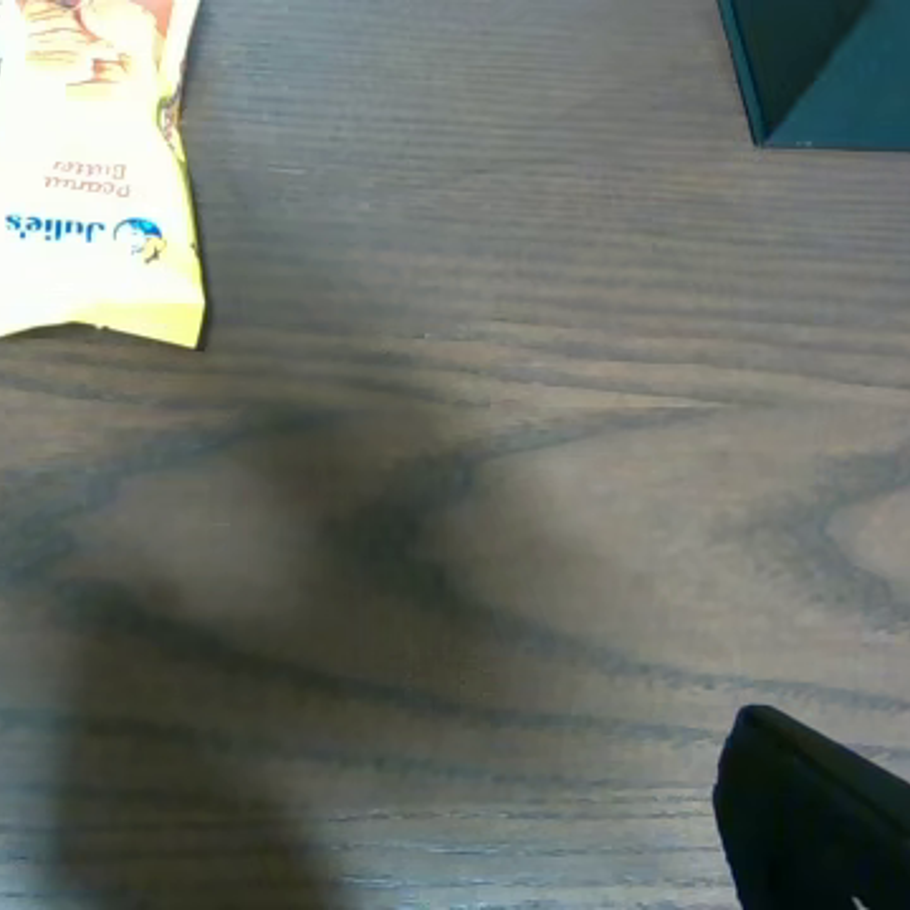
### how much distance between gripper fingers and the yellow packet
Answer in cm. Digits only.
15.4

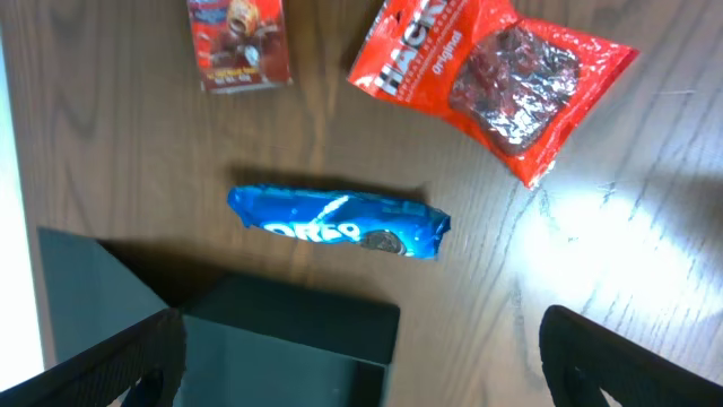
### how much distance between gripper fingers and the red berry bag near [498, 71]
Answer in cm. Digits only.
21.9

